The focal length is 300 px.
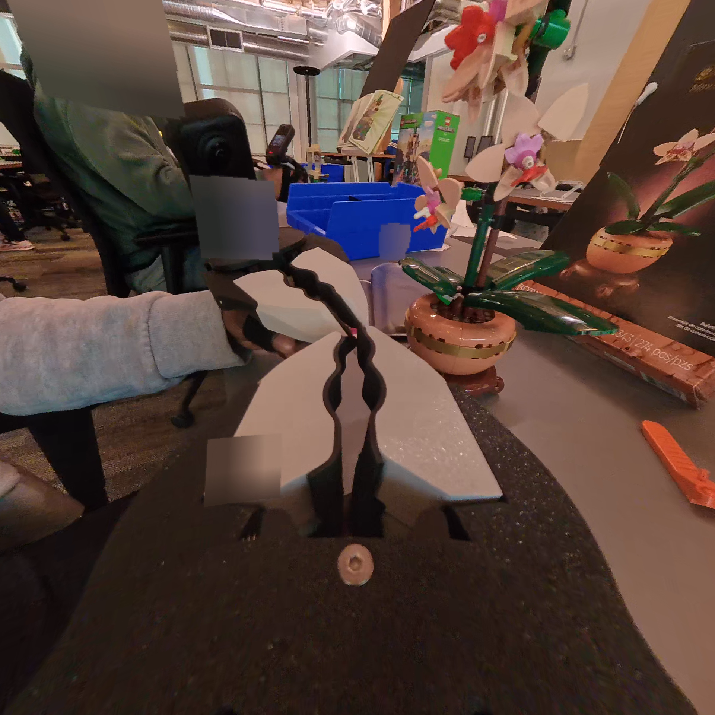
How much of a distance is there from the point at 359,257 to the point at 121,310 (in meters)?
0.393

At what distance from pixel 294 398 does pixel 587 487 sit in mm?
204

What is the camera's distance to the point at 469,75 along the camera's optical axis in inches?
4.31

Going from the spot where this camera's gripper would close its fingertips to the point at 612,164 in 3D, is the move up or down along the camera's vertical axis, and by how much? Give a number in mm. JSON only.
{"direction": "up", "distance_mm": 185}

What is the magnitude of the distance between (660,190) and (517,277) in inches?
7.02

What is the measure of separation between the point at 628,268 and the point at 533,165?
20.8 centimetres

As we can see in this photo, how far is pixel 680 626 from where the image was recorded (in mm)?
133

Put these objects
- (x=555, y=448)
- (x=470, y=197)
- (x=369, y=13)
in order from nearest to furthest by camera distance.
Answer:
(x=470, y=197) < (x=555, y=448) < (x=369, y=13)

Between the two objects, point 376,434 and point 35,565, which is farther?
point 35,565

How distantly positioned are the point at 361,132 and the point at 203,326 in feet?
3.607

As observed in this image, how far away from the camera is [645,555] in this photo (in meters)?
0.157

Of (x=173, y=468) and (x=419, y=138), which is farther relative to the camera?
(x=419, y=138)

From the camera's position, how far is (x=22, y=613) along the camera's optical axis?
20.8 centimetres

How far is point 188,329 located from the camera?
0.858ft

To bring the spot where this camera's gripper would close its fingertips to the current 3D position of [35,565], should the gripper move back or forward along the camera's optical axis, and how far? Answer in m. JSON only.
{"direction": "forward", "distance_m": 0.100}

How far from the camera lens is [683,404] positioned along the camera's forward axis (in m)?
0.257

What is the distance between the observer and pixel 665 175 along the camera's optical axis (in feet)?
0.867

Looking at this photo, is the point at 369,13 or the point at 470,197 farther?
the point at 369,13

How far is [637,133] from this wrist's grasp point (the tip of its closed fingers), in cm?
37.5

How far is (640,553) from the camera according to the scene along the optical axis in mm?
158

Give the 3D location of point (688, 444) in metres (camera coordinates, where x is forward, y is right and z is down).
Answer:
(0.220, 0.243, 0.064)

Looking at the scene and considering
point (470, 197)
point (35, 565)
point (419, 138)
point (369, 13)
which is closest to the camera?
point (470, 197)

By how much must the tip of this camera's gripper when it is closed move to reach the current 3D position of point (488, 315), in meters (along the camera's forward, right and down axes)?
(0.085, 0.101, -0.021)

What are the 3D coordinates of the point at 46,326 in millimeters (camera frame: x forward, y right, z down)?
(251, -260, -26)

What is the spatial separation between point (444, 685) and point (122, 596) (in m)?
0.050

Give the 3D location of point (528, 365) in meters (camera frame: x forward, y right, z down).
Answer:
(0.298, 0.170, 0.008)

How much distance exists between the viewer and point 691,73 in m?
0.269
